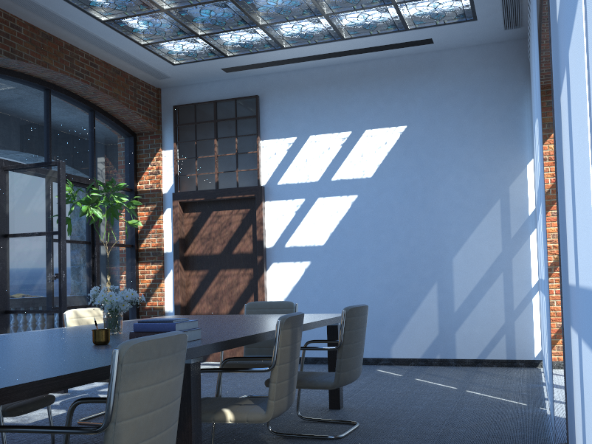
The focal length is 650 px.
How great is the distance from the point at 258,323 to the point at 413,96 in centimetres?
481

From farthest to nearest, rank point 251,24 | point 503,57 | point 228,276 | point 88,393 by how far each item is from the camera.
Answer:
point 228,276 > point 503,57 > point 251,24 > point 88,393

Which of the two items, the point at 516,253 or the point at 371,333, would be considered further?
the point at 371,333

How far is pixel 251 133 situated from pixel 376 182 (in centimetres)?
191

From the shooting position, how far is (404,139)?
8.48m

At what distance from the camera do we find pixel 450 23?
7.56m

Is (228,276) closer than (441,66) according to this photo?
No

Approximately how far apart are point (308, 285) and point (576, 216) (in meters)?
7.19

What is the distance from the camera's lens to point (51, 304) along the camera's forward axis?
6962mm

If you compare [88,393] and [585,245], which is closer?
[585,245]

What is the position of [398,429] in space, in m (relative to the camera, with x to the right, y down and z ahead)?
(0.75, 1.52, 4.71)

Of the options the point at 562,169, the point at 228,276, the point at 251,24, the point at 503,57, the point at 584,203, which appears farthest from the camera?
the point at 228,276

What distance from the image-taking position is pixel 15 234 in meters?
7.16

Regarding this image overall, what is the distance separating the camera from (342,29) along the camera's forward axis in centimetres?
770

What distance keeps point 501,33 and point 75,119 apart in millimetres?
5440

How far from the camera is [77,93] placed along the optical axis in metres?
8.50

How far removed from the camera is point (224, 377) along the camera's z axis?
760cm

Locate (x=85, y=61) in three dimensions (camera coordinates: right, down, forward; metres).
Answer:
(-2.58, -1.96, 8.16)

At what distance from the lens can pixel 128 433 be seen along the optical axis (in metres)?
2.17

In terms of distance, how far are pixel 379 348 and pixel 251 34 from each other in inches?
165

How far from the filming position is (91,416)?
5.44m

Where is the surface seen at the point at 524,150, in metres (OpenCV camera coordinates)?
(2.78, -0.87, 7.97)

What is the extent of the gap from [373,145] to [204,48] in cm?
247
